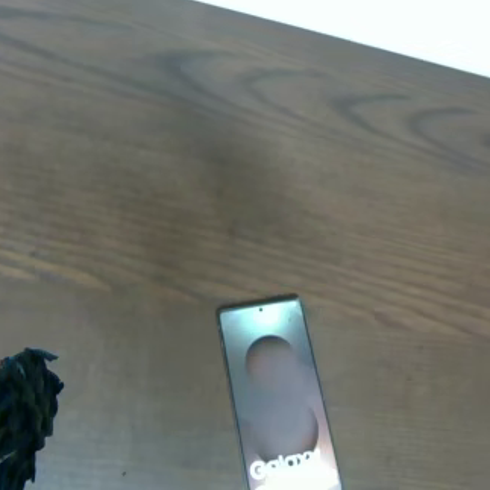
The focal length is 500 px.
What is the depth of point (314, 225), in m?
0.493
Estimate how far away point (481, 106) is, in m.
0.626
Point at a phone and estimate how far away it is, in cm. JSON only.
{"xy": [269, 358], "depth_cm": 42.7}
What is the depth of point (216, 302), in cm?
43.6
